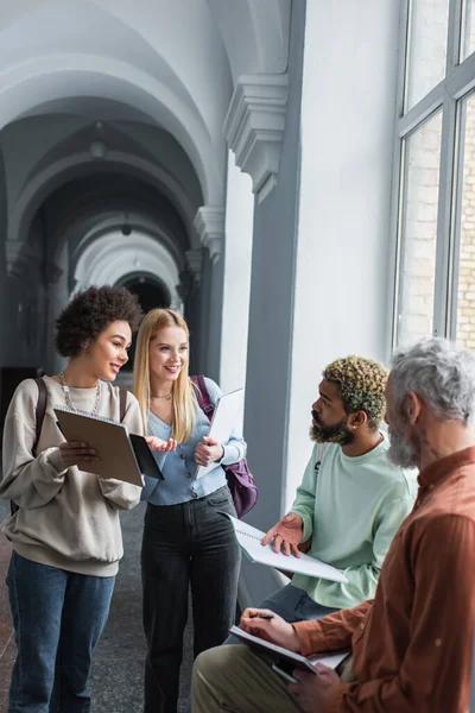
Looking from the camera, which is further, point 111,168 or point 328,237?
point 111,168

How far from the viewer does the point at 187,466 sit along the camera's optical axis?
3.36m

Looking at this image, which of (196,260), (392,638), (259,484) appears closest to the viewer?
(392,638)

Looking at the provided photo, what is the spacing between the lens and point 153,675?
3379 millimetres

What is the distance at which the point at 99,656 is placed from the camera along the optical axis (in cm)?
457

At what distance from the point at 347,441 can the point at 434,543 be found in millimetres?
937

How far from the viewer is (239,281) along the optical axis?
8.30 metres

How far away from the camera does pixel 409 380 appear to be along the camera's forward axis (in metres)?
2.03

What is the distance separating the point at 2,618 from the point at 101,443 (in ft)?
9.28

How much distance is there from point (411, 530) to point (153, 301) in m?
47.3

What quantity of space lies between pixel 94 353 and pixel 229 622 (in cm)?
124

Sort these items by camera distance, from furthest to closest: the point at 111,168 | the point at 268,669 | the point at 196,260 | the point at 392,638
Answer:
1. the point at 111,168
2. the point at 196,260
3. the point at 268,669
4. the point at 392,638

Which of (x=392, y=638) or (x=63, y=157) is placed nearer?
(x=392, y=638)

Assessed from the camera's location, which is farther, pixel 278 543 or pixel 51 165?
pixel 51 165

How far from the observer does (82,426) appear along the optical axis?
2598 mm

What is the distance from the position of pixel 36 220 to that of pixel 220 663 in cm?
1694

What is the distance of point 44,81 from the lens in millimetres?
9703

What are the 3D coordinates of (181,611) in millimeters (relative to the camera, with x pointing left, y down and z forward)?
(215, 972, 3355)

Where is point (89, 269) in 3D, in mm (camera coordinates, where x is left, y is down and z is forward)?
(4979, -2939, 29609)

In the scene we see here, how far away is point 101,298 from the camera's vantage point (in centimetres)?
298

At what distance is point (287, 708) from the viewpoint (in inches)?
91.7

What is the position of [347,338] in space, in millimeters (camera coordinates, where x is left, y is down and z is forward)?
(-507, -85, 4059)

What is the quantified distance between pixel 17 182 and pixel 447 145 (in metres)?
12.5
